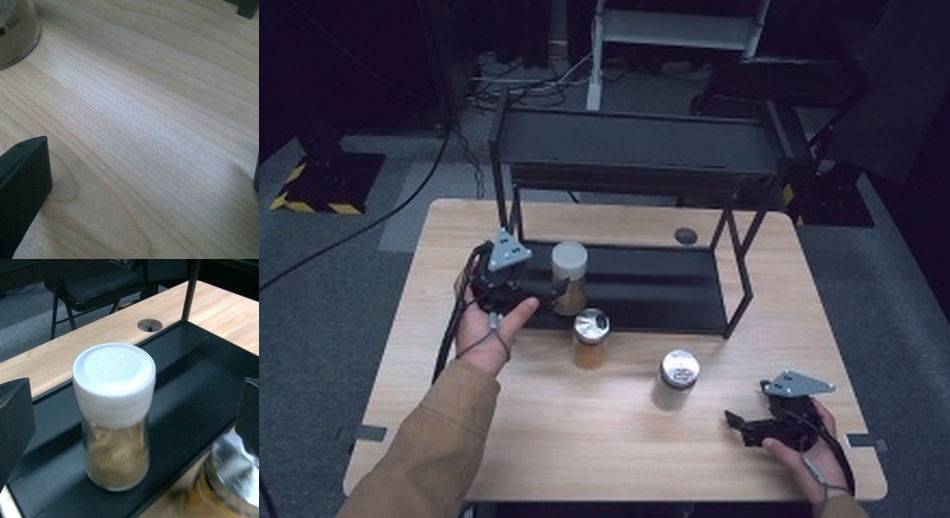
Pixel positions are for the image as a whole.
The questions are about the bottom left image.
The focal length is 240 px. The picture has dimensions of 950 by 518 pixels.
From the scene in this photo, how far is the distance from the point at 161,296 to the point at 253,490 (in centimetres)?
50.3

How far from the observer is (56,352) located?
401 millimetres

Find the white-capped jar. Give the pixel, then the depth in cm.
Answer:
[114,422], 16.9 cm

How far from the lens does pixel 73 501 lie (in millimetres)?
224

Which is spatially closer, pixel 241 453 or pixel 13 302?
pixel 241 453

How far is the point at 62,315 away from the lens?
1807 millimetres

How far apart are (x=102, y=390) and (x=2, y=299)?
2.415 meters

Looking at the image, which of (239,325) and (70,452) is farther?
(239,325)

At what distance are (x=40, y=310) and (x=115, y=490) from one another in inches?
80.26

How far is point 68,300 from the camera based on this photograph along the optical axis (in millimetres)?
1118

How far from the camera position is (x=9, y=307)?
202.1 cm

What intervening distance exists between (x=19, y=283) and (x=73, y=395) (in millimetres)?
152

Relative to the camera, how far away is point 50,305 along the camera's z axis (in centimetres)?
205.2

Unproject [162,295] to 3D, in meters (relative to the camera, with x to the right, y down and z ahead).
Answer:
(0.076, -0.219, 0.573)

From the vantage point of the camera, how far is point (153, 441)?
0.892ft

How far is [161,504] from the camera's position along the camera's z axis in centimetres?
22.5

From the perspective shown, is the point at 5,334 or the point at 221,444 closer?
the point at 221,444

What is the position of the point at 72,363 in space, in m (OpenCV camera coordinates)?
(-0.092, -0.040, 0.381)
